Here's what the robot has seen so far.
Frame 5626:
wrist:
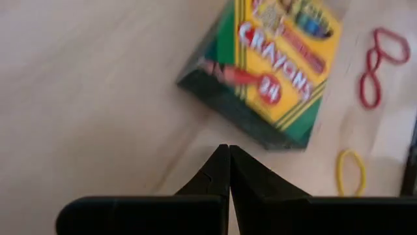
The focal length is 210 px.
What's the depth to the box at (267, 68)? 99 mm
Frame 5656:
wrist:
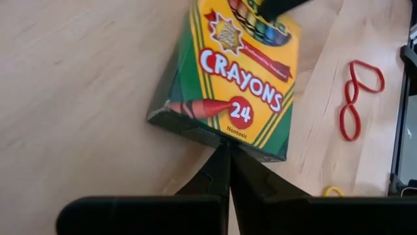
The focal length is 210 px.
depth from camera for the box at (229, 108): 98 mm
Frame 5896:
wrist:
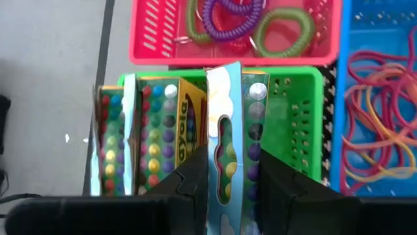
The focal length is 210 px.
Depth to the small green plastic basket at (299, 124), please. 159 mm
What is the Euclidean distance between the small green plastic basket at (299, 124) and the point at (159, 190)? 128 mm
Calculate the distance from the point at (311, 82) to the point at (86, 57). 1676 mm
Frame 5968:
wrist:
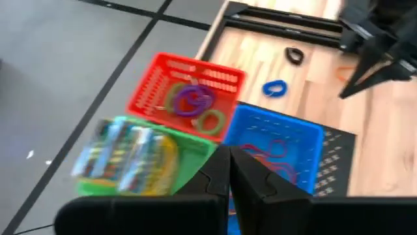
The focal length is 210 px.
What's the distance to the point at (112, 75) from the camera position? 1659 mm
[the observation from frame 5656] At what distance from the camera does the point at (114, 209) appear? 34 mm
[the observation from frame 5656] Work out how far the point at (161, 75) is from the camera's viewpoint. 113 mm
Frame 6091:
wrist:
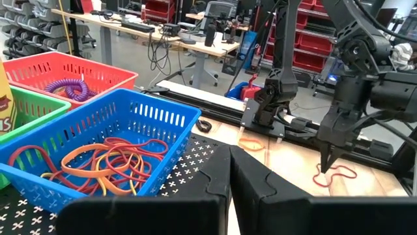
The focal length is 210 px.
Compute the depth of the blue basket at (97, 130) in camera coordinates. 238 mm
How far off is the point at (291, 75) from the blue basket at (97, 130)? 476 mm
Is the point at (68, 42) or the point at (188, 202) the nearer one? the point at (188, 202)
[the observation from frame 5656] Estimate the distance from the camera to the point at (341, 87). 205 mm
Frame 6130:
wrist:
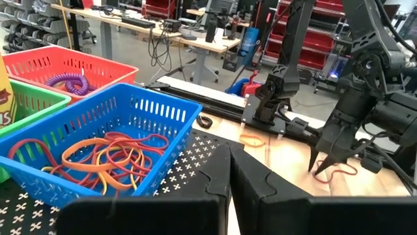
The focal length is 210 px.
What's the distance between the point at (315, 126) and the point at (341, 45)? 3618 mm
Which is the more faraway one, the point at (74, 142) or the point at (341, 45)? the point at (341, 45)
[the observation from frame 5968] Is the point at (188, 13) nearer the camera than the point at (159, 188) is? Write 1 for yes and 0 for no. 0
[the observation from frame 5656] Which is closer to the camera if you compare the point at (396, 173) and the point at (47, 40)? the point at (47, 40)
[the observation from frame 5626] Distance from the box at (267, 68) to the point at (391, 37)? 228 mm
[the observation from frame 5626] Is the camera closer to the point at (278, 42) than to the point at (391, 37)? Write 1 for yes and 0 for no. 1
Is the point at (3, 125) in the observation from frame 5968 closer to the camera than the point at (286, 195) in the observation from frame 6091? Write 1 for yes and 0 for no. 0
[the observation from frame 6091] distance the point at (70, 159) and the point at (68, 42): 2775 mm
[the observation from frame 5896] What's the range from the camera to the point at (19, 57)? 1660 mm
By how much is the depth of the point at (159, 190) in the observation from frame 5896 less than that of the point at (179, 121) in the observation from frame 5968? 279 mm
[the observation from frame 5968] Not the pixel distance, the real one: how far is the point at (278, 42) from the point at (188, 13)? 1525 mm
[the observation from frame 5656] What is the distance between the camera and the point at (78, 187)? 85 mm
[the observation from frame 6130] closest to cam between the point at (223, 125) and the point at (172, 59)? the point at (223, 125)
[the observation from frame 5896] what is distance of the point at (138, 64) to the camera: 167 mm
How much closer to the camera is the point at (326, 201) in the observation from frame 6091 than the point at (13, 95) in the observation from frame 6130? 172 mm
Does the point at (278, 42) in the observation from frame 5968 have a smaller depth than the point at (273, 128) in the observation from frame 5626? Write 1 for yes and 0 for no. 0
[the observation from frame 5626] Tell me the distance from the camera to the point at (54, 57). 84 mm
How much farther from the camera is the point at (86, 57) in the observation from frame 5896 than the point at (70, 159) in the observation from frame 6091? 1267 mm
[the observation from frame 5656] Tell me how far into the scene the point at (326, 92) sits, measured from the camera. 190 mm
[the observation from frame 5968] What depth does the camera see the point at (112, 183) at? 220 mm
